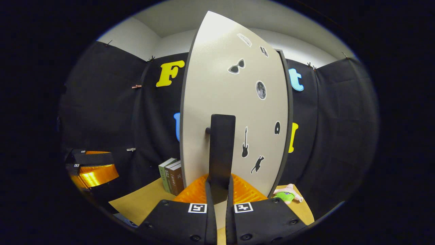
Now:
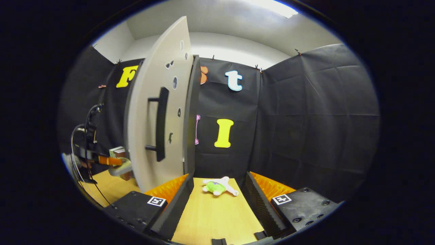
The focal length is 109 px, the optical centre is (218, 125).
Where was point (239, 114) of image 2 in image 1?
[302, 116]
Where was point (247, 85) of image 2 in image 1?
[306, 84]
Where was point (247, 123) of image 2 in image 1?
[308, 125]
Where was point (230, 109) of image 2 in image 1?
[296, 111]
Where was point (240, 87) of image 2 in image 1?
[302, 87]
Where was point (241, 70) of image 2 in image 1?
[297, 67]
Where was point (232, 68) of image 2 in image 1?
[289, 66]
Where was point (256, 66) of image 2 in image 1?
[309, 64]
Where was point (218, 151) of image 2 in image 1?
hidden
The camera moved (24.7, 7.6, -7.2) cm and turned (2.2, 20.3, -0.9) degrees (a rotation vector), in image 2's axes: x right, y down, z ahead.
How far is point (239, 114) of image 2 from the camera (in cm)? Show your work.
Same point in image 1: (302, 116)
Lens distortion: too large to triangulate
Depth: about 105.5 cm
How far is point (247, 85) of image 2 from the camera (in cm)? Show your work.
Same point in image 1: (306, 84)
Lens distortion: too large to triangulate
Depth: about 106.4 cm
